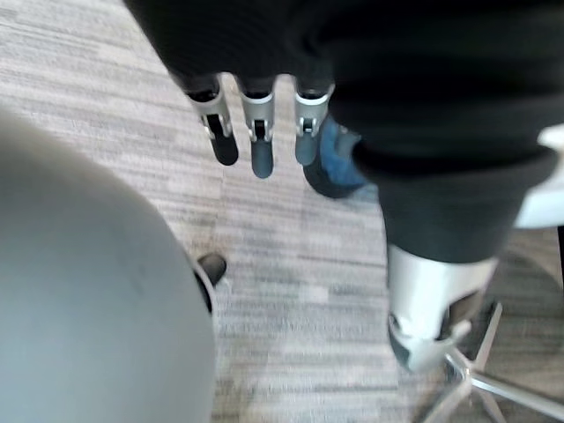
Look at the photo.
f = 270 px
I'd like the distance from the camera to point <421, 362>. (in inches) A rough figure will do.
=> 3 inches
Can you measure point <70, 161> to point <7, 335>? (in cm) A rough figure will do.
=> 7 centimetres
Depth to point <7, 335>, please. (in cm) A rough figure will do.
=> 7 centimetres
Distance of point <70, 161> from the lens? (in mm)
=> 114 millimetres
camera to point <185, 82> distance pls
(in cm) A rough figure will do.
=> 10 centimetres
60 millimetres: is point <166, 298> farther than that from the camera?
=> yes
